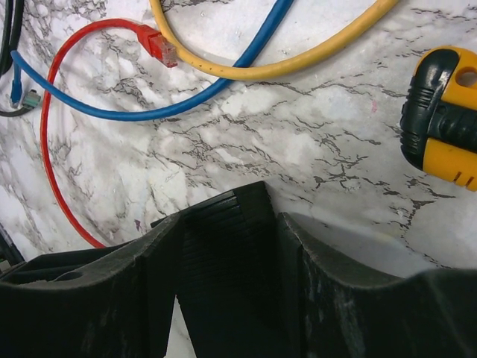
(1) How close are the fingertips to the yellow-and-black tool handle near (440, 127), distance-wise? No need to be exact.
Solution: 4 inches
